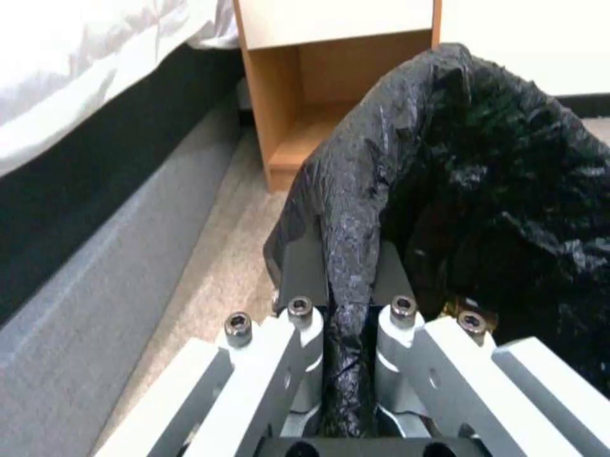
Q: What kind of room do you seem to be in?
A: A bedroom
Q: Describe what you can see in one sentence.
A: A two-fingered gripper is holding the edge of a crinkly black plastic bag in a room with a bed on the left and a wooden cabinet with an open compartment behind.
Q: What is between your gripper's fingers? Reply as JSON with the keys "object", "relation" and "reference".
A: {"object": "black plastic bag", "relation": "between", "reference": "gripper fingers"}
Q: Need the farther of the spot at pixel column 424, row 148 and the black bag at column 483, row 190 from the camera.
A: The more distant is the black bag at column 483, row 190.
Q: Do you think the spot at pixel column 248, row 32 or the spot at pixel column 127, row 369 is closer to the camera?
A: The spot at pixel column 127, row 369 is closest.
